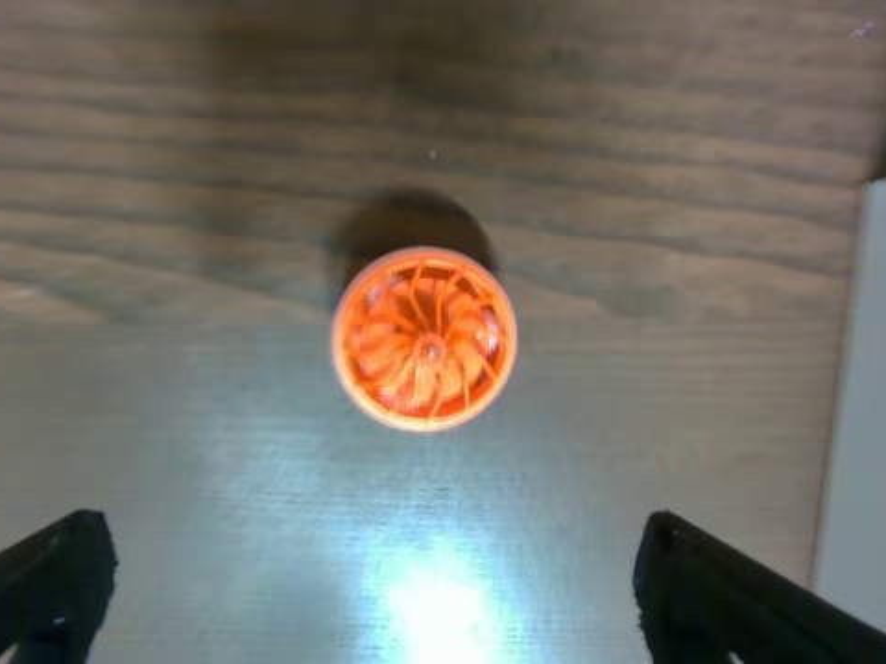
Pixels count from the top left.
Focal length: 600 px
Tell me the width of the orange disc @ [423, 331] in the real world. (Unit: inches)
Width-wise, the orange disc @ [423, 331] comes in at 2.0 inches.

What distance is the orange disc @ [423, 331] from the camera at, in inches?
The camera sees the orange disc @ [423, 331] at a depth of 6.5 inches.

